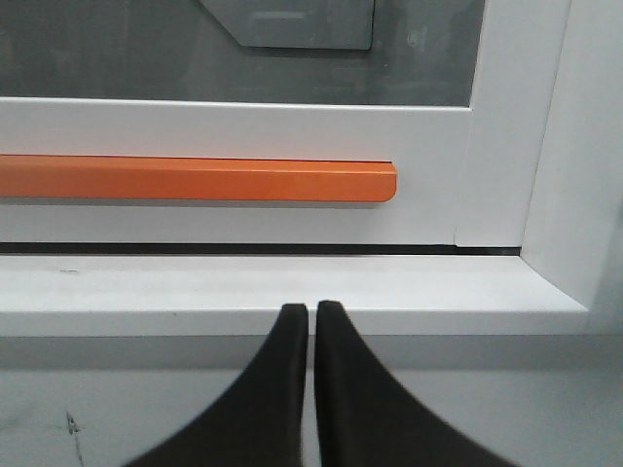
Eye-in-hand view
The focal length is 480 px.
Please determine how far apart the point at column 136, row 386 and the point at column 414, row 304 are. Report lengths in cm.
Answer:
20.2cm
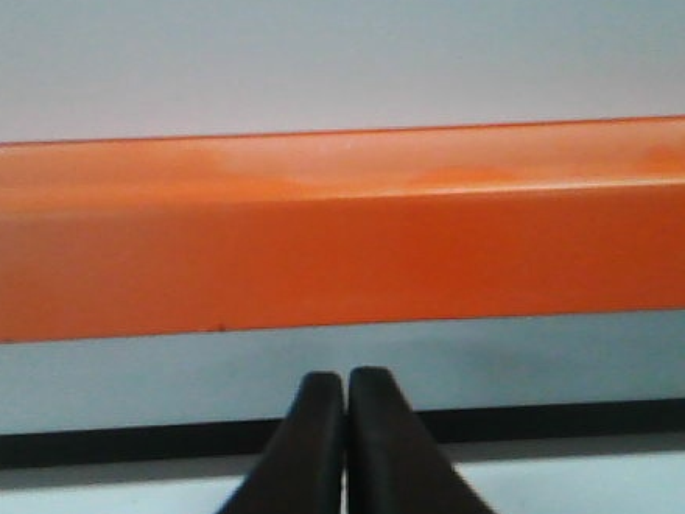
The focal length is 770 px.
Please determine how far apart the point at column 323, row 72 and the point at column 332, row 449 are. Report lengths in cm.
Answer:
6.6cm
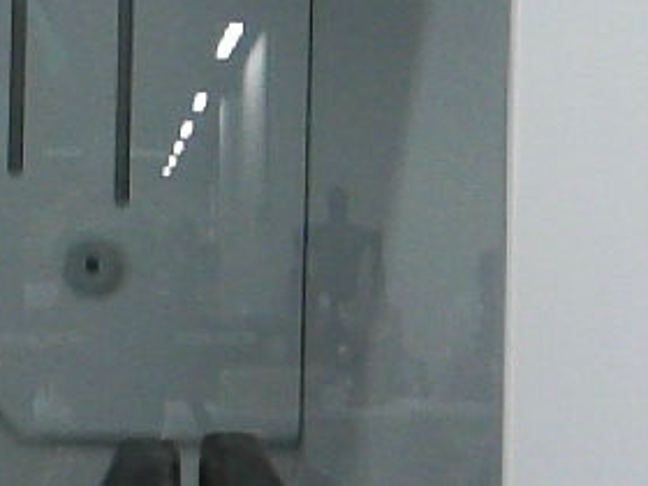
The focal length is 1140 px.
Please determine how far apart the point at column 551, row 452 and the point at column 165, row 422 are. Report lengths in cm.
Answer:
78.0cm
